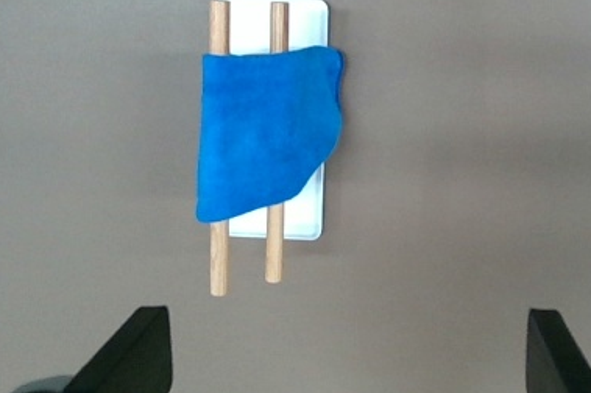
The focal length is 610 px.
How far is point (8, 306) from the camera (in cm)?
63.6
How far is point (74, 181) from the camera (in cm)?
61.2
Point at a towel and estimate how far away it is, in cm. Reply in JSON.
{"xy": [268, 103], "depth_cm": 47.7}
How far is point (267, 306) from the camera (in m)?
0.64
